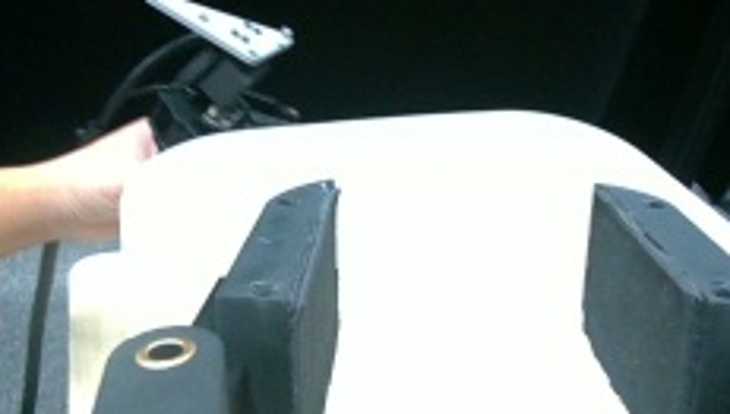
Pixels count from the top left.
the depth at pixel (x=184, y=83)? Roughly is fine.

~0.4 m

When you look at this picture and think about how far things are from the camera, which would you say is nearer, pixel (x=150, y=45) or pixel (x=232, y=30)?

pixel (x=232, y=30)

Which is the far one, pixel (x=175, y=140) or pixel (x=478, y=1)?

pixel (x=478, y=1)

What's the depth to pixel (x=444, y=7)? Roughly is fine.

~1.4 m

I want to know how far pixel (x=681, y=1) is from the camera. Roughly is fine.

~1.6 m

Not the pixel distance, the real one: how far is pixel (x=184, y=83) from pixel (x=681, y=1)? Roughly is fine.

~1.5 m

Find the real distance, not the image one, between pixel (x=150, y=45) and pixel (x=175, y=140). Roughly is fine.

~0.9 m

Find the distance between pixel (x=478, y=1) and pixel (x=232, y=30). Roughly is fine.

~1.1 m

